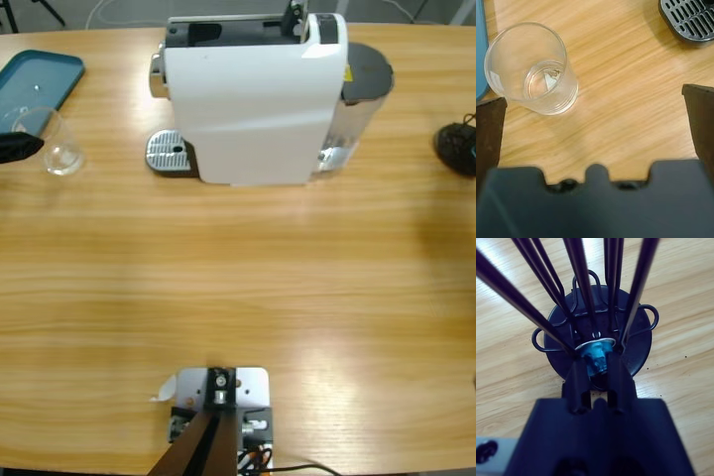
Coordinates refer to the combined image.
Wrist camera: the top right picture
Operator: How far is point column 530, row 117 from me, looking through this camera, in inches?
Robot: 11.0 in
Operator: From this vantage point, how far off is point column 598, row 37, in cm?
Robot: 28.7 cm
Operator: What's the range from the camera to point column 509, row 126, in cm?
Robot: 28.0 cm
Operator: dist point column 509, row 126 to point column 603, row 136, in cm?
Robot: 11.1 cm
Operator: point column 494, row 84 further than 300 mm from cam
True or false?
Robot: false
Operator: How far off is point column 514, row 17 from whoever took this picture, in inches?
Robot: 11.9 in
